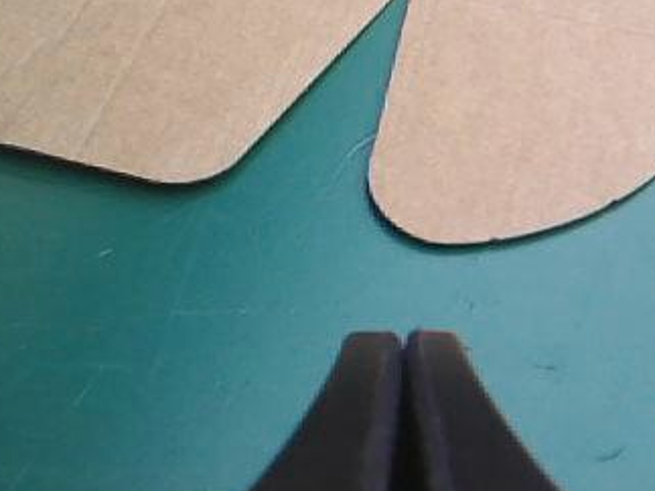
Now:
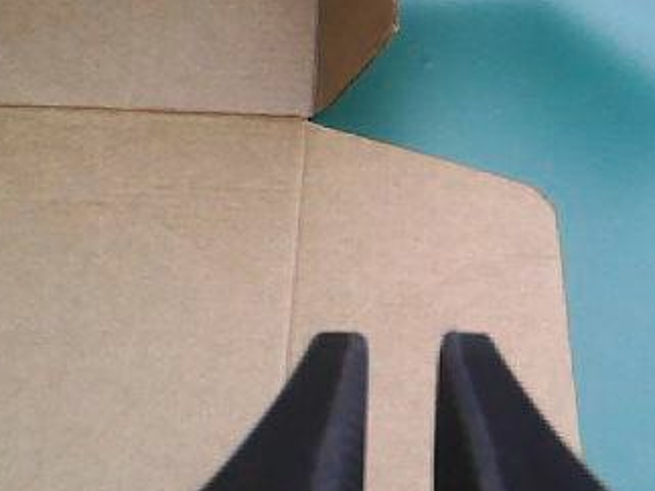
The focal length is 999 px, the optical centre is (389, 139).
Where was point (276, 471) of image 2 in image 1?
on the gripper
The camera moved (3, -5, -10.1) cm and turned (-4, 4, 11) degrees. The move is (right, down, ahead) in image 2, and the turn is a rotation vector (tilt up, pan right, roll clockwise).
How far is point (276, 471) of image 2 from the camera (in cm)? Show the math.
Same point in image 1: it moves with the camera, so can't triangulate
Depth by eye: about 8.6 cm
